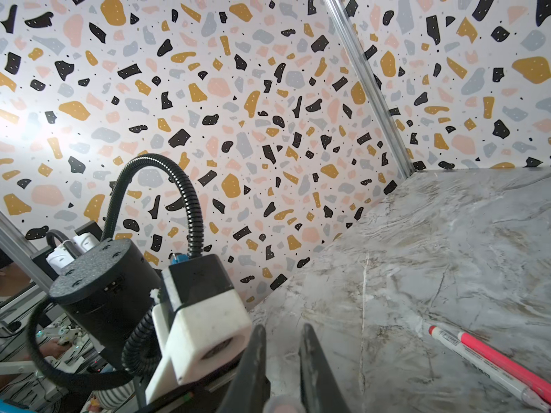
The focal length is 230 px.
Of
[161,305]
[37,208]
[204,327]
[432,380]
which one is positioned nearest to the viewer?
[204,327]

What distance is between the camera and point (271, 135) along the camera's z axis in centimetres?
71.2

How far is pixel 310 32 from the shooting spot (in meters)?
0.703

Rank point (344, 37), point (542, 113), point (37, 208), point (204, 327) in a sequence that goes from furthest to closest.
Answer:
point (344, 37)
point (37, 208)
point (542, 113)
point (204, 327)

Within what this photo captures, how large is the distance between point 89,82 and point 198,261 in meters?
0.710

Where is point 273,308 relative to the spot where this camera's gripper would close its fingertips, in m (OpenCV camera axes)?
(-0.007, 0.200, 0.517)

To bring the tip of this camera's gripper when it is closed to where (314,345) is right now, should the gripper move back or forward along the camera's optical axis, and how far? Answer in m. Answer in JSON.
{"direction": "back", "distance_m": 0.020}

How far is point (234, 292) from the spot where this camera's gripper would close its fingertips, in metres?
0.036

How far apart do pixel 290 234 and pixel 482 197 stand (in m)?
0.490

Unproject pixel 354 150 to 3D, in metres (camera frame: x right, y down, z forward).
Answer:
(0.269, -0.177, 0.775)

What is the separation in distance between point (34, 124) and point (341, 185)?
2.738ft

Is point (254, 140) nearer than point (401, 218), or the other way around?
point (401, 218)

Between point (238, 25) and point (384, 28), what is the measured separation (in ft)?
1.329

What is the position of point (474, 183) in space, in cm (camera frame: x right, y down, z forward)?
(47.9, -5.2, 54.0)

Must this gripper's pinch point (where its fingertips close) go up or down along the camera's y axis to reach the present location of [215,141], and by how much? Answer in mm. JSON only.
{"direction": "up", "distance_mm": 226}

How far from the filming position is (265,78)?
2.274 ft

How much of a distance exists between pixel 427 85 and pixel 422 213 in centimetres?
32.1

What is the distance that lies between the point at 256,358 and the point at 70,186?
2.431 ft

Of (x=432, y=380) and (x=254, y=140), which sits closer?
(x=432, y=380)

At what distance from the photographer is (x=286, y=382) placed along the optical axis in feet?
0.285

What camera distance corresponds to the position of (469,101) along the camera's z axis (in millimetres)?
537

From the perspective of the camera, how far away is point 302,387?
6.6cm

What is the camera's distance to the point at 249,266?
28.69 inches

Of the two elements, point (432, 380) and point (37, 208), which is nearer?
point (432, 380)

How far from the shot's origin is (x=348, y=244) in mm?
644

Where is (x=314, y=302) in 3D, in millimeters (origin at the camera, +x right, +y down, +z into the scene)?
(92, 206, 534)

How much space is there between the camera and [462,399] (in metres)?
0.260
